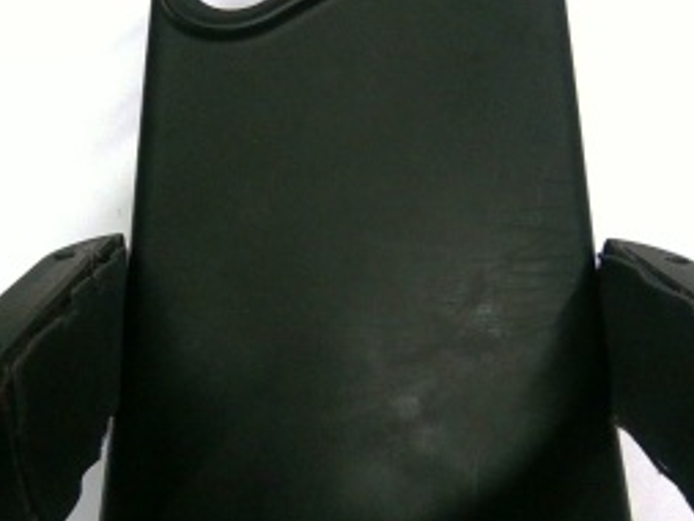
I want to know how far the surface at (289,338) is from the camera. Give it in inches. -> 3 inches
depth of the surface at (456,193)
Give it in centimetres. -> 9 centimetres
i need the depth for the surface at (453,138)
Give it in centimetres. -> 9 centimetres
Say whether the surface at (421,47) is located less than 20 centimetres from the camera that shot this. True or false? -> true
